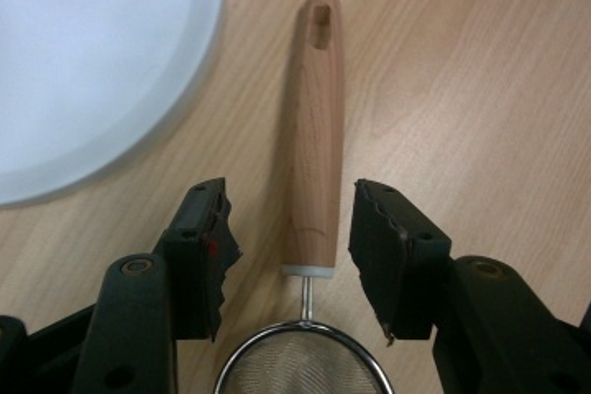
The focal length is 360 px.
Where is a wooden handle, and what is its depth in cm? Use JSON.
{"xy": [317, 173], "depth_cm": 14.0}
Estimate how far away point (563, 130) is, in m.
0.169
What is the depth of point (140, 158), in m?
0.159
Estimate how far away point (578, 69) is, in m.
0.172
